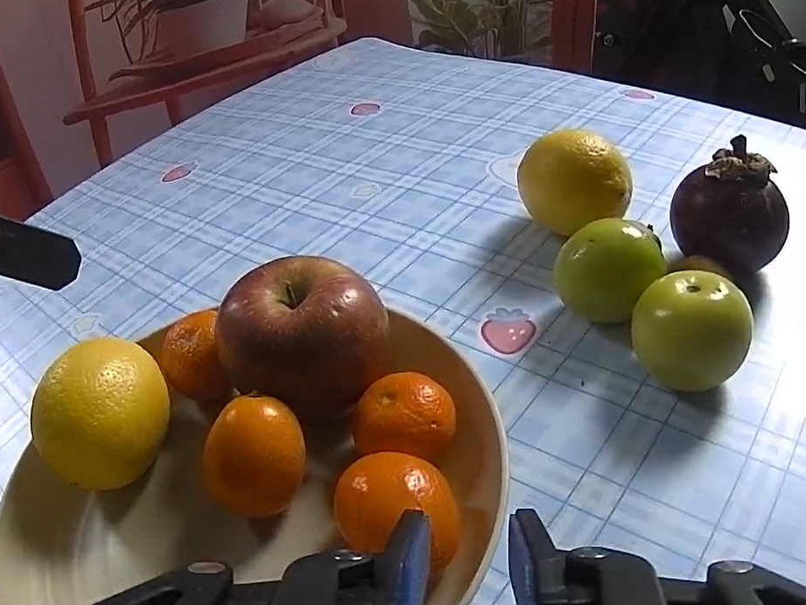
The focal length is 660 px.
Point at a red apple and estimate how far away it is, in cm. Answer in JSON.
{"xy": [303, 334], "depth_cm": 21.3}
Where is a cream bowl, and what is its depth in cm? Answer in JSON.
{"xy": [58, 557], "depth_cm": 20.4}
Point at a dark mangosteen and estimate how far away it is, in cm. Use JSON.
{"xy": [732, 215], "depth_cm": 26.8}
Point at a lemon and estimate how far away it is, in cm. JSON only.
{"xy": [101, 412], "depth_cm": 20.8}
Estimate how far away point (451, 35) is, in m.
1.020
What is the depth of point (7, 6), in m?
0.632
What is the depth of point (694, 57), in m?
1.066
